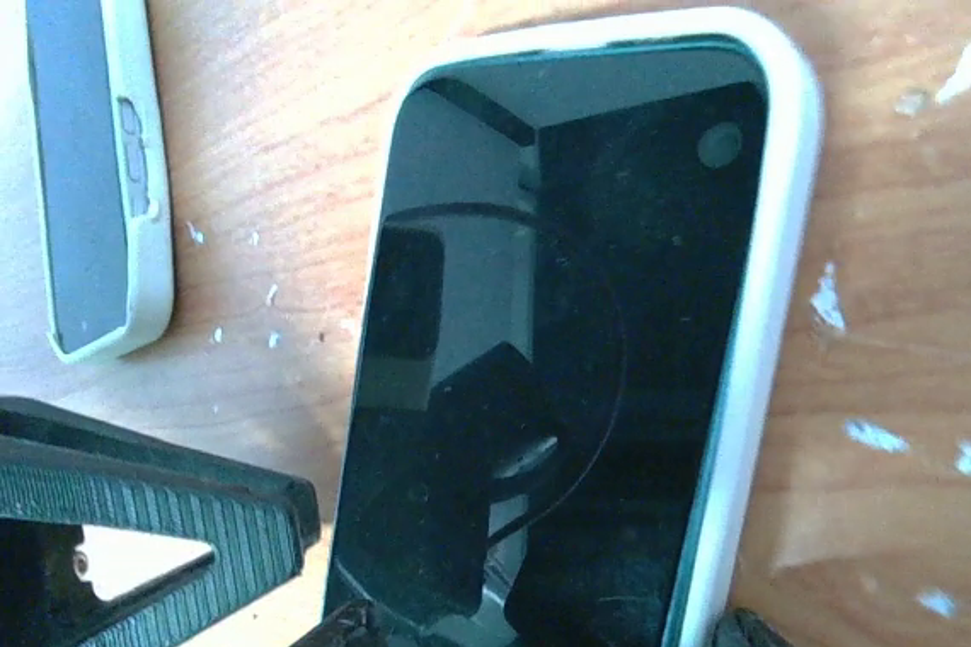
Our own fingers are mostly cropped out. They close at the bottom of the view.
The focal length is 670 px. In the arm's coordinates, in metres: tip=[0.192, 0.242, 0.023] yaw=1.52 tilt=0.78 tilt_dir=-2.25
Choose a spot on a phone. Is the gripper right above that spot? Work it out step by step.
Phone: pixel (597, 188)
Going straight down, the gripper lands at: (565, 626)
Error right in the image ≈ 0.003 m
Error up in the image ≈ 0.063 m
Image right, in the arm's axes = (cos(yaw), sin(yaw)) = (cos(1.52), sin(1.52)) = (0.051, 0.999)
Image up, in the arm's axes = (-sin(yaw), cos(yaw)) = (-0.999, 0.051)
Move = error right · image right + error up · image up = 0.003 · (0.051, 0.999) + 0.063 · (-0.999, 0.051) = (-0.063, 0.006) m
Target = tip + move = (0.192, 0.242) + (-0.063, 0.006) = (0.129, 0.248) m
Distance to move = √((-0.063)² + 0.006²) = 0.063 m
Lined up (within 0.02 m)? 0.063 ≥ 0.02, so no
